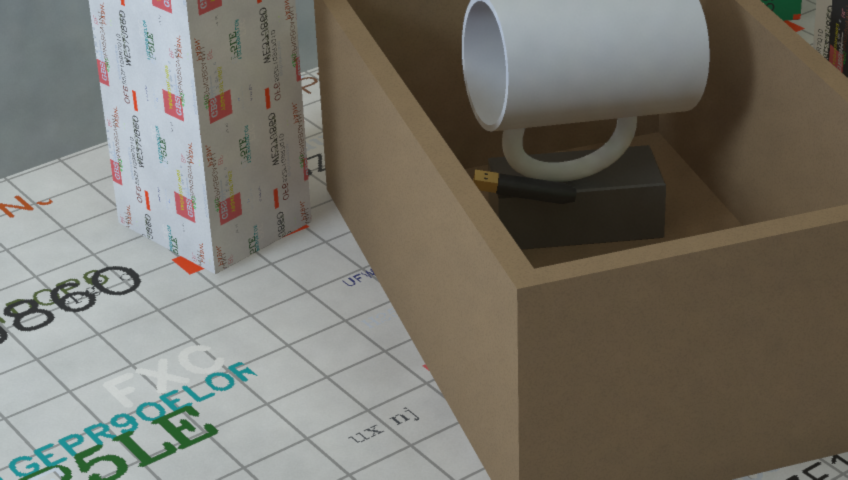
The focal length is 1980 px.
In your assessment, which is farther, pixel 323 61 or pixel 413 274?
pixel 323 61

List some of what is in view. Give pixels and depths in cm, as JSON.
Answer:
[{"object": "plug", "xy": [524, 187], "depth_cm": 97.5}, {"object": "mug", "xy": [580, 70], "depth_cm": 92.4}]

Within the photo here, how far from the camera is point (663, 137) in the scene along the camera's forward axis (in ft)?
3.594

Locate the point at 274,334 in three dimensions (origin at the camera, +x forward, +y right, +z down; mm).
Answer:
(950, -72, 45)

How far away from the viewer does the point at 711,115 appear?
102.6 cm

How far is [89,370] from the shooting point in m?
0.930

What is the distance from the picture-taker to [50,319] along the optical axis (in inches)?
38.09

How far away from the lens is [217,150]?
0.966 m

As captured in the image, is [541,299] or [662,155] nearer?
[541,299]

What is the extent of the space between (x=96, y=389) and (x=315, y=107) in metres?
0.286

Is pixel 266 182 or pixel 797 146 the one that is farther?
pixel 266 182

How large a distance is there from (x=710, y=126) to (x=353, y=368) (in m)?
0.242

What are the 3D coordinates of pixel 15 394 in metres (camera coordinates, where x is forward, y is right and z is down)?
(0.915, -0.189, 0.071)

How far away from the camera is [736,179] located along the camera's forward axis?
1010 mm

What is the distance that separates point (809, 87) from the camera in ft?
2.987

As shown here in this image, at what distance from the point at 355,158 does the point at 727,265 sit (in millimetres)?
257

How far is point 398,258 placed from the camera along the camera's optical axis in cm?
93.6

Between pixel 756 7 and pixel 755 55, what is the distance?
0.078ft
